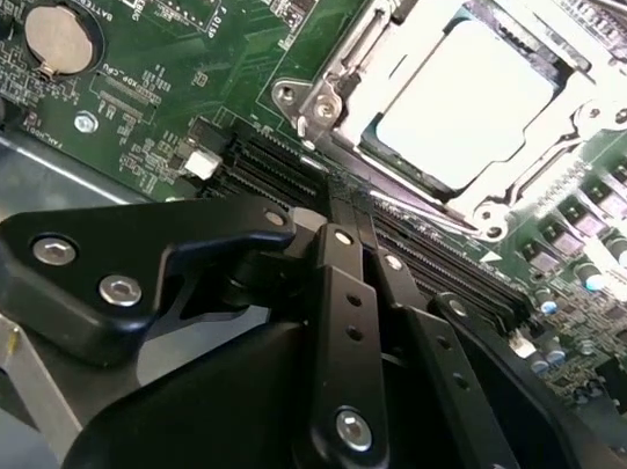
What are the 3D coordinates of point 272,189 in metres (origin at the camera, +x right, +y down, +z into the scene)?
(-0.015, -0.016, 0.165)

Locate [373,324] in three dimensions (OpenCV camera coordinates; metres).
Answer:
(0.012, 0.017, 0.089)

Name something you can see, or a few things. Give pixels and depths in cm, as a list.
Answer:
- seated cpu (467, 100): 14.0 cm

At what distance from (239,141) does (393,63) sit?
2.05 inches

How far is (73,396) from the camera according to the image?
6.4 cm

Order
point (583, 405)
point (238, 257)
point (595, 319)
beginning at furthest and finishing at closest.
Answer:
1. point (583, 405)
2. point (595, 319)
3. point (238, 257)

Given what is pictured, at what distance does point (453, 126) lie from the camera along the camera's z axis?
0.145m

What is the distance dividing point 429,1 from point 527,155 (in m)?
0.060

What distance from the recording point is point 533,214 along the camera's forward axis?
0.172m

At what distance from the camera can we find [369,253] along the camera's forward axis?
0.126m

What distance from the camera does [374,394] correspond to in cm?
7.1

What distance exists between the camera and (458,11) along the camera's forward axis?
0.128 m

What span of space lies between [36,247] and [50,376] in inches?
0.80

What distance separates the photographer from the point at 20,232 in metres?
0.071

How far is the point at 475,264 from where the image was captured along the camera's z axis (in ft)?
0.610

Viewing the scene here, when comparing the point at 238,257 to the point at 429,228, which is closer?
the point at 238,257
